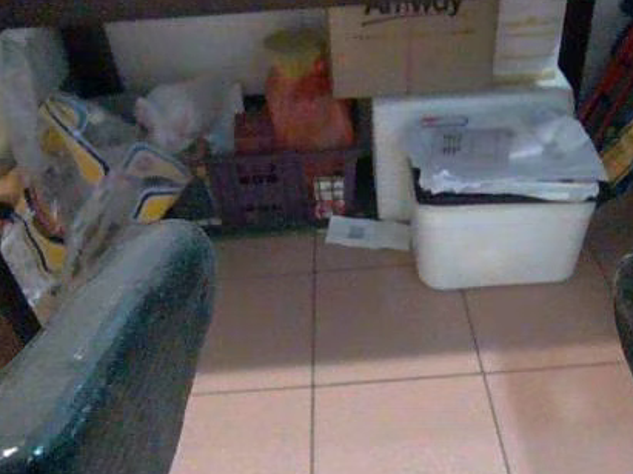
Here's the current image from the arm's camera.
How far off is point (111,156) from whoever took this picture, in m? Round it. 1.10
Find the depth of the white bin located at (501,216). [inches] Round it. 39
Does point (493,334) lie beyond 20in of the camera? Yes
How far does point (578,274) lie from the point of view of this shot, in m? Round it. 1.12
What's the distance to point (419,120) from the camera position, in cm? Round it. 112
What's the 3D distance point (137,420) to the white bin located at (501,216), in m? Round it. 0.98
